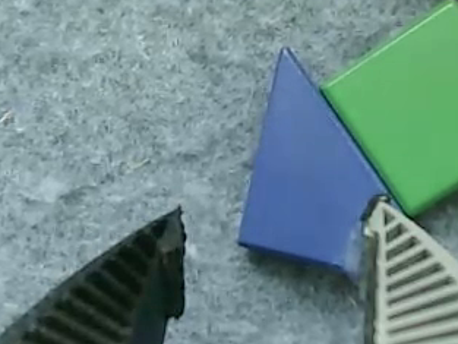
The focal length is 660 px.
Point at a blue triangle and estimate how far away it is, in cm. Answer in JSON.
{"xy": [313, 183], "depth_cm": 14.4}
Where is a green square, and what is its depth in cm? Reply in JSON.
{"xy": [433, 107], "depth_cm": 14.1}
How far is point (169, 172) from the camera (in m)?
0.163
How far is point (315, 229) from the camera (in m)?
0.142
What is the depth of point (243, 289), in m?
0.154
